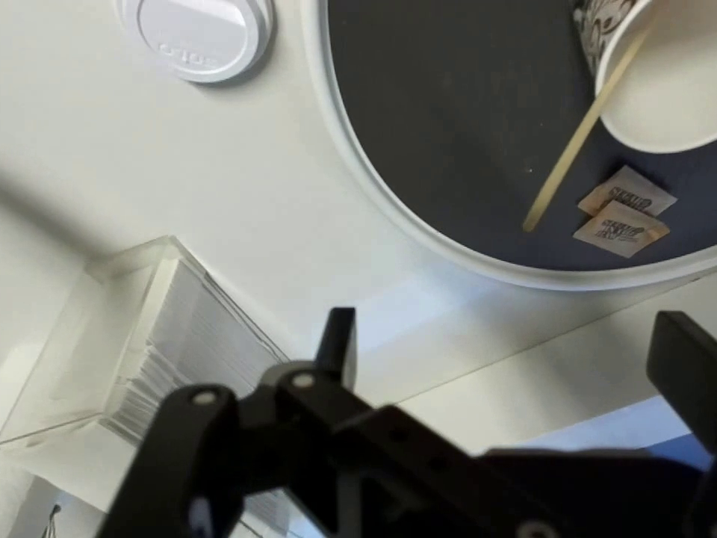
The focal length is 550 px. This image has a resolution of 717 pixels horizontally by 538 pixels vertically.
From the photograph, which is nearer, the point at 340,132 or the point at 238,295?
the point at 340,132

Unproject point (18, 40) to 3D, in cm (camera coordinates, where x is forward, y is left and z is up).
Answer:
(37.3, 21.9, 14.8)

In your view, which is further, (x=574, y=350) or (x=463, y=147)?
(x=574, y=350)

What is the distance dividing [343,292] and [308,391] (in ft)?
1.407

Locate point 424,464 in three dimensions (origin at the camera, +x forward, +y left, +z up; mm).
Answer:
(83, -10, -30)

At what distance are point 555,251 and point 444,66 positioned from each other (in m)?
0.198

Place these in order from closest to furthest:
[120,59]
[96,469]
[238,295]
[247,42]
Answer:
[247,42] → [120,59] → [96,469] → [238,295]

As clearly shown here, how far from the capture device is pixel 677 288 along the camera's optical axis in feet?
1.717

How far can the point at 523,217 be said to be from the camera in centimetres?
43.9

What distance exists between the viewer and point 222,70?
0.363 m

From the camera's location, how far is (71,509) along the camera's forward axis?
0.918 metres

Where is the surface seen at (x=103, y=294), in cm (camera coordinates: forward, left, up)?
(51.5, 23.0, -2.3)

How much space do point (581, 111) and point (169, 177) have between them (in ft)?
1.039

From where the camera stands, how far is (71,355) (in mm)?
472

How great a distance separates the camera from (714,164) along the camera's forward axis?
0.397 meters

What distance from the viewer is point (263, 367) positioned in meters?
0.584

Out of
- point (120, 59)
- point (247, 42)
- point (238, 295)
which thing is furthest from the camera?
point (238, 295)

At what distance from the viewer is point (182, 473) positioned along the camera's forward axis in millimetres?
89

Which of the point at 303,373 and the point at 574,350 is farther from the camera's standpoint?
the point at 574,350

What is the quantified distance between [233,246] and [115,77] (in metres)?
0.168

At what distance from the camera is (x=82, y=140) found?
0.427 metres

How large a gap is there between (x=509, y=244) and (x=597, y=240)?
0.073m

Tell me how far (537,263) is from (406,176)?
0.151 m
